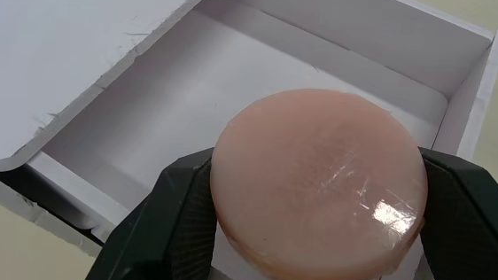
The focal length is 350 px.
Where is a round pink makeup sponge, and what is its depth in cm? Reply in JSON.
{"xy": [319, 175], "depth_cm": 8.5}
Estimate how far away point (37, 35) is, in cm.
12.3
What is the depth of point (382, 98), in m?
0.166
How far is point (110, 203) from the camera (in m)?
0.095
